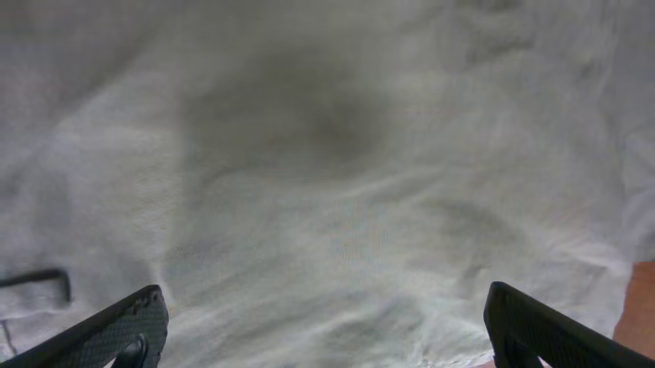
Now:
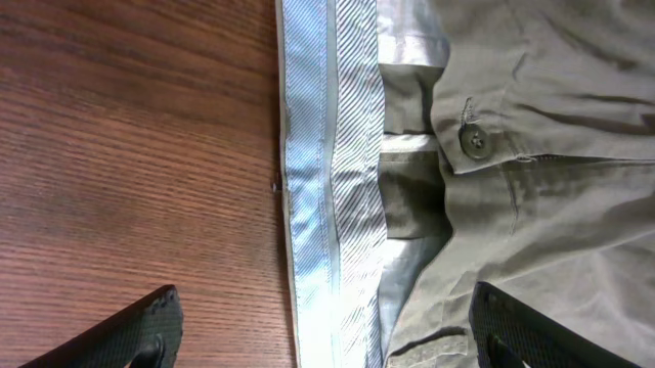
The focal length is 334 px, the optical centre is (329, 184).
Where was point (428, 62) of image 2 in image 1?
out of view
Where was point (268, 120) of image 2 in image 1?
out of view
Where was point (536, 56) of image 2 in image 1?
out of view
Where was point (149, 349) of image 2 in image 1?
on the gripper
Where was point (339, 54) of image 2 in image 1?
out of view
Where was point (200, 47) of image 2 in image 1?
out of view
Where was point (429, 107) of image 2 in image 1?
out of view
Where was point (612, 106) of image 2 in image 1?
out of view
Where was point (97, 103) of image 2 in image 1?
out of view
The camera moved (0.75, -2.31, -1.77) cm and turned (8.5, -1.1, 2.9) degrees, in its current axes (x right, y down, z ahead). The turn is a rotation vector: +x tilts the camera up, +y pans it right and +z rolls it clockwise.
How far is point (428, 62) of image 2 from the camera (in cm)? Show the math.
Same point in image 1: out of view, so can't triangulate
Depth by eye ≈ 14.2 cm
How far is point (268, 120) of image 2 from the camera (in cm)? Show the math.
Same point in image 1: out of view, so can't triangulate
Depth by eye ≈ 12.4 cm
